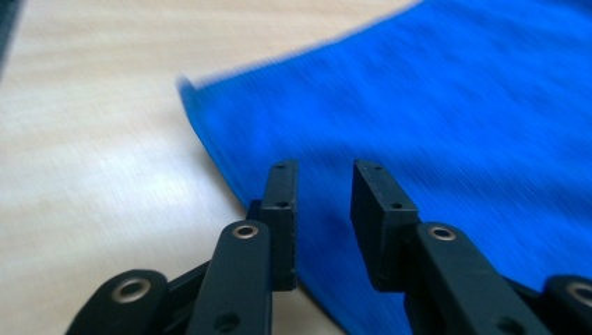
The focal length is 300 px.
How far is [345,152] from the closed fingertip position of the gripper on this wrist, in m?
0.037

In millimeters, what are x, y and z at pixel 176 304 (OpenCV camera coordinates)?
(-24, 28, 61)

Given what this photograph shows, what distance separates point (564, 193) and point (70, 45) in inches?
10.10

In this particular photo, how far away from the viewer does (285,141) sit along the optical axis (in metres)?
0.144

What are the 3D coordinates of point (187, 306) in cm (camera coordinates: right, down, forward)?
(-2.2, 2.9, 6.3)

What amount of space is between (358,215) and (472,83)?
0.501 feet

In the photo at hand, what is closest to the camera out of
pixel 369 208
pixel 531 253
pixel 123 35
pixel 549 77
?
pixel 369 208

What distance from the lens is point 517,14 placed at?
22.8 cm

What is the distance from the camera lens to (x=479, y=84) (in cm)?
19.1

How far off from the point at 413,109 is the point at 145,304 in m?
0.162

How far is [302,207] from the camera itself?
0.398 ft

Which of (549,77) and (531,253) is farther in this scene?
(549,77)

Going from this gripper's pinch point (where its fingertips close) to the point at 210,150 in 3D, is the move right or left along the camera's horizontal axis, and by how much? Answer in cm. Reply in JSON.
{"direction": "left", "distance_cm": 4.5}

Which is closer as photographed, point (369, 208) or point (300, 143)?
point (369, 208)

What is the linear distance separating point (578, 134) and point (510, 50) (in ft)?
0.241

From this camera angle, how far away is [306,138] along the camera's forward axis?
14.7cm

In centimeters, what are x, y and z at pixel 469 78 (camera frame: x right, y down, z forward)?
(11.3, -5.7, 19.4)

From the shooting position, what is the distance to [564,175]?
0.150m

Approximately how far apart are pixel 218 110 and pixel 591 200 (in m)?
0.181

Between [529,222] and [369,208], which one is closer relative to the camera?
[369,208]

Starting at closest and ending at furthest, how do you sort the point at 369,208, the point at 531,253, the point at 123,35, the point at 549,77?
the point at 369,208 < the point at 531,253 < the point at 123,35 < the point at 549,77

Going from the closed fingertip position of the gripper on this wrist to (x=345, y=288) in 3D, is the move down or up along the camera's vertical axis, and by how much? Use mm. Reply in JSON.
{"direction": "down", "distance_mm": 33}

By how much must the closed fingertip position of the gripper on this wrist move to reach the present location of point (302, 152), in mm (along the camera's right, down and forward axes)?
(-7, -13, 28)

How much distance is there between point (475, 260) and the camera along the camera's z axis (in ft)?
0.194

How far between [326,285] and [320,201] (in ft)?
0.115

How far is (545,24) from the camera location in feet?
0.740

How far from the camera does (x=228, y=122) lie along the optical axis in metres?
0.145
